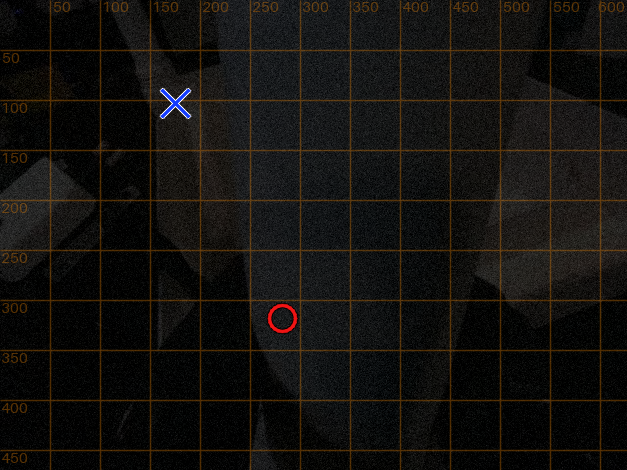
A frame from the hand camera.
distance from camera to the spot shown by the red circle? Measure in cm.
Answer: 6.1 cm
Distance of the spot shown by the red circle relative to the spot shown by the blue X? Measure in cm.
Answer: 49.1 cm
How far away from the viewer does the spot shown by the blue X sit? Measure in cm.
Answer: 48.4 cm
